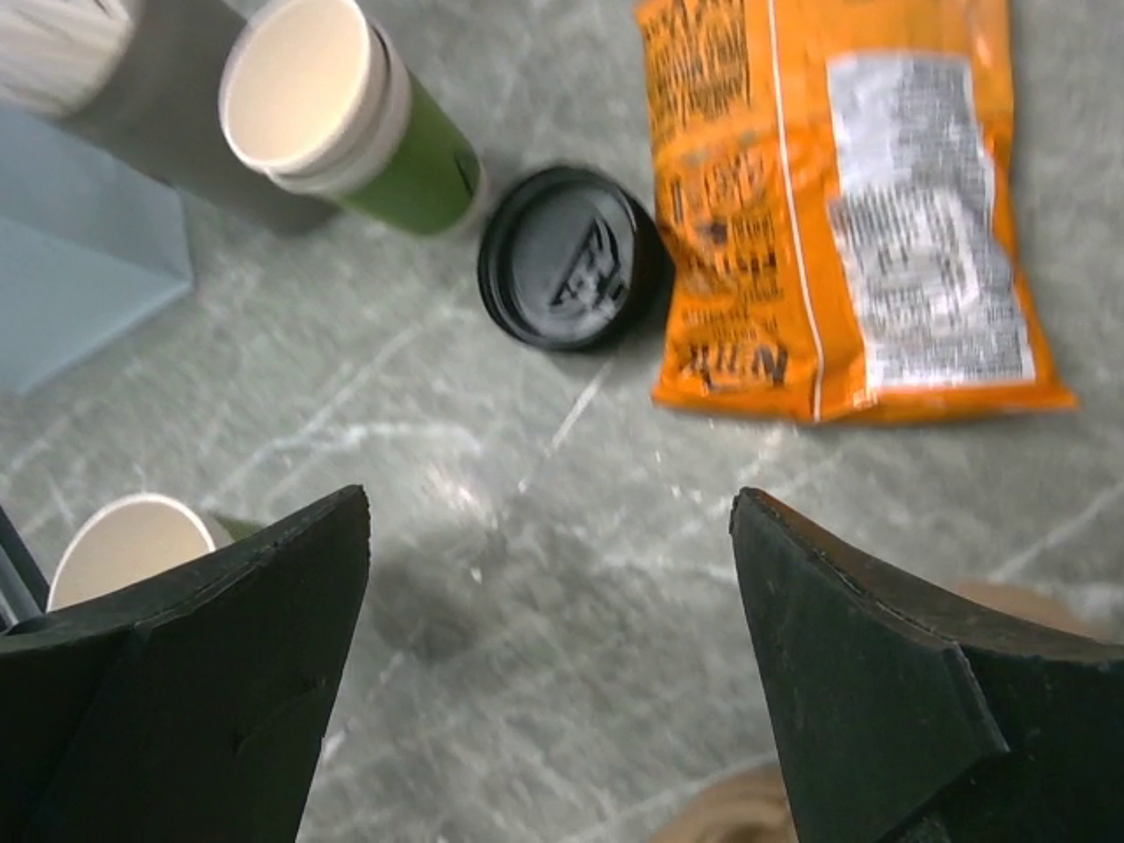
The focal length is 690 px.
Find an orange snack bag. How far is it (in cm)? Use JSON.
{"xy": [833, 132], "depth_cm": 29.4}
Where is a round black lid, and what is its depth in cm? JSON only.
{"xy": [571, 250], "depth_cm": 35.0}
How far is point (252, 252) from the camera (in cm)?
48.9
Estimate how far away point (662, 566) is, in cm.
34.2
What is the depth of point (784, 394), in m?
0.311
